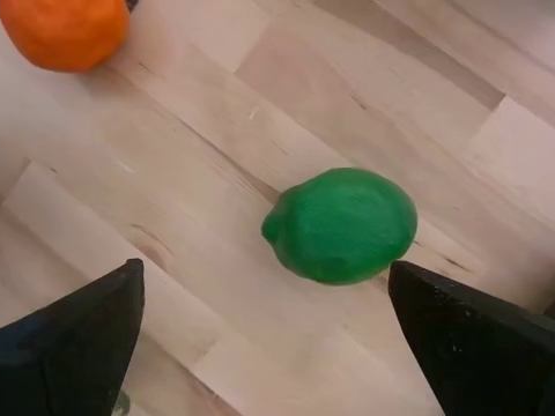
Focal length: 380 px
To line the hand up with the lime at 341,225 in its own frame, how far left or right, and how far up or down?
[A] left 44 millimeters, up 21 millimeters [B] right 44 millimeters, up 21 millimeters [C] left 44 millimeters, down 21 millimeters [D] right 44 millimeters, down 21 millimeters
D
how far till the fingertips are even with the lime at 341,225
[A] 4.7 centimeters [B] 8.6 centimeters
B
